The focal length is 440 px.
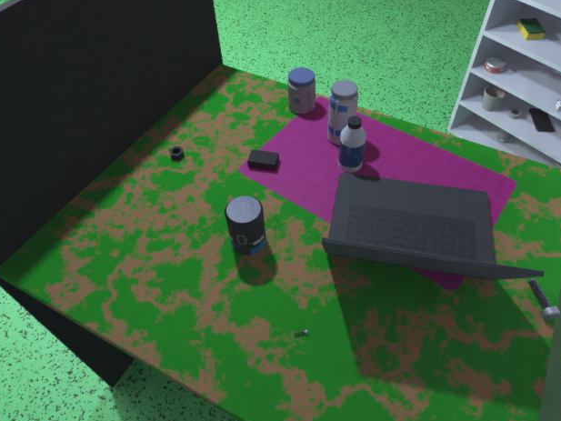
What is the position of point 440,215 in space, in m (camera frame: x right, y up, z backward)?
(0.346, -0.010, -0.941)

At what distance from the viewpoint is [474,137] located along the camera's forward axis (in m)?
2.152

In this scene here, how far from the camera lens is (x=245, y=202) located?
857 mm

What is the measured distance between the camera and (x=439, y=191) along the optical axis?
98.2cm

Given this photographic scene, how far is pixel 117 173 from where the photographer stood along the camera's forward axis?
1.072m

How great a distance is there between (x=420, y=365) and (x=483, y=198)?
0.415m

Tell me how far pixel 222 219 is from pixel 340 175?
0.292m

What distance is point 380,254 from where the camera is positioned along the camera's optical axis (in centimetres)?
72.6

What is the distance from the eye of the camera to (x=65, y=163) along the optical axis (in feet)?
3.181

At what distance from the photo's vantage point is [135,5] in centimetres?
97.8

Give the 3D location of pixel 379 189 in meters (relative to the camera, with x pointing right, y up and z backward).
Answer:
(0.225, 0.048, -0.992)

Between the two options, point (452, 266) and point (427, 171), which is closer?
point (452, 266)

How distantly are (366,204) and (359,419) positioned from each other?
44.2 centimetres

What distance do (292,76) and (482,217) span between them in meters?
0.570

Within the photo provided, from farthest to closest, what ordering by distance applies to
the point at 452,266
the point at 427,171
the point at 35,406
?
1. the point at 35,406
2. the point at 427,171
3. the point at 452,266

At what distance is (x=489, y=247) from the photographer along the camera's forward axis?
88.5 centimetres

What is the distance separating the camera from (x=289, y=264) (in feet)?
2.933

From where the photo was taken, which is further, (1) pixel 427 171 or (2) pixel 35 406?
(2) pixel 35 406

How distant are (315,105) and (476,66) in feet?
3.651

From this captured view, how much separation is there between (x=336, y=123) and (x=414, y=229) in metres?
0.316

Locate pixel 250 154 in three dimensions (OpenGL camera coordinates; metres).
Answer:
(-0.072, 0.136, -1.063)

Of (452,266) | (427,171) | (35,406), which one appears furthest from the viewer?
(35,406)
